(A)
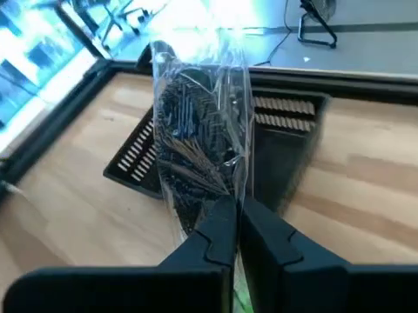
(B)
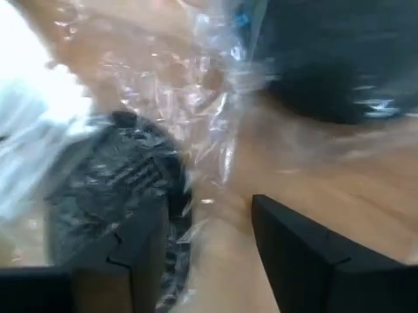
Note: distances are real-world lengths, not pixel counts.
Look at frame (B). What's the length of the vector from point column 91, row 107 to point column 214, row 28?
I'd say 0.059 meters.
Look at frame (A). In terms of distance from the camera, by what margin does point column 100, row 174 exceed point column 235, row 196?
Close to 0.324 meters.
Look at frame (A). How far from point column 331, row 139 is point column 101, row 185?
Close to 0.318 meters.
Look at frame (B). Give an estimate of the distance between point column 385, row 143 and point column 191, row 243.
Somewhere around 0.077 meters.
